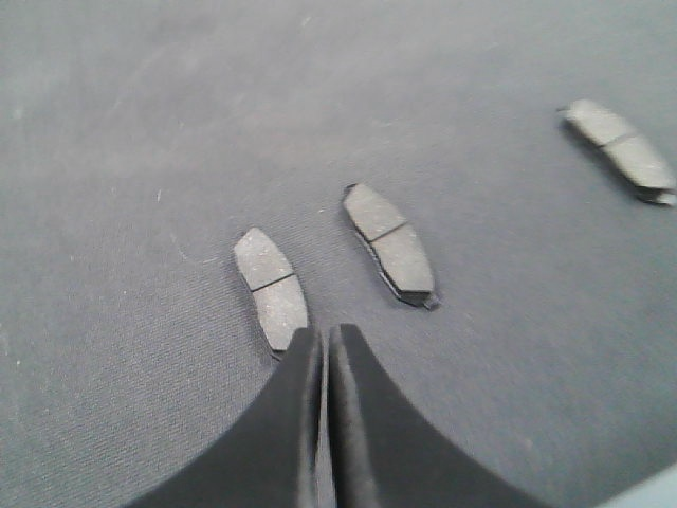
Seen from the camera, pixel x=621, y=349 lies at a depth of 13 inches.
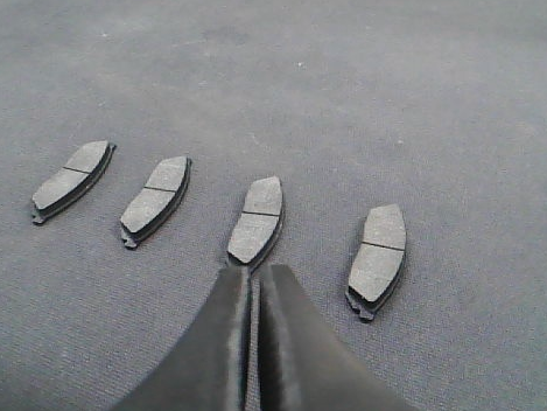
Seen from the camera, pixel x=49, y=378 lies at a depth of 16 inches.
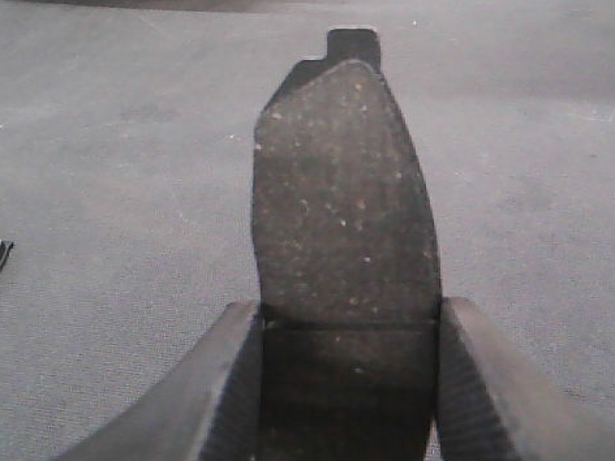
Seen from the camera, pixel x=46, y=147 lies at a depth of 28 inches.
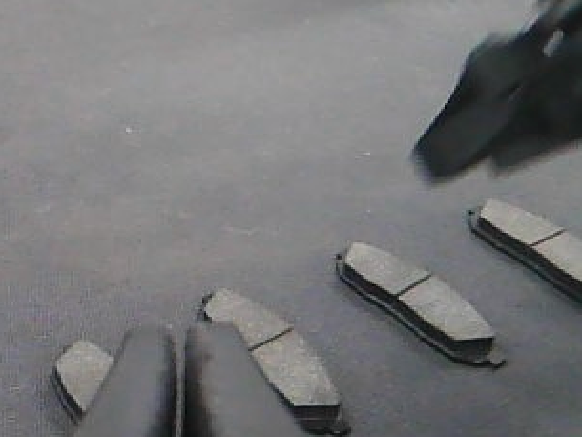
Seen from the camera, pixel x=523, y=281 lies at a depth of 23 inches.
